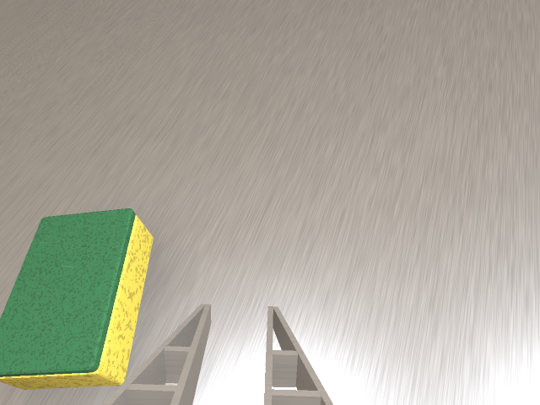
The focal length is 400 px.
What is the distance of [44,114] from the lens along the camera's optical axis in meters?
0.36

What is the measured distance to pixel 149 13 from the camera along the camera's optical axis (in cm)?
44.3

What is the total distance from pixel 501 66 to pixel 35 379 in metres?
0.36

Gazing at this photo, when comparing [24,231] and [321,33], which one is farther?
[321,33]

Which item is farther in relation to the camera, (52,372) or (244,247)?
(244,247)

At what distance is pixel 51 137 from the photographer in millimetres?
337

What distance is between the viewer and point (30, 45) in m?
0.44

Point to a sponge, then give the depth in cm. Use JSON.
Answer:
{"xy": [76, 302], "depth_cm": 19.8}

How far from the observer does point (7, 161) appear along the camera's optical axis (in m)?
0.33

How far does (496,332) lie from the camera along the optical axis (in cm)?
18.9

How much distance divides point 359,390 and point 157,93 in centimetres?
28.6

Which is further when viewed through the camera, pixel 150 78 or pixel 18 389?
pixel 150 78

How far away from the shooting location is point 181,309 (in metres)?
0.22

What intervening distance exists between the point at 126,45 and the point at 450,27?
312mm

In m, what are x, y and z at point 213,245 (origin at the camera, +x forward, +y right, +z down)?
(0.245, -0.035, 0.027)

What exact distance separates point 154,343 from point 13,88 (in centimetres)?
32.7

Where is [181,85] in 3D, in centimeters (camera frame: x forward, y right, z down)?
(35.1, -7.8, -10.4)

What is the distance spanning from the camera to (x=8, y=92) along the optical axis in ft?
1.29
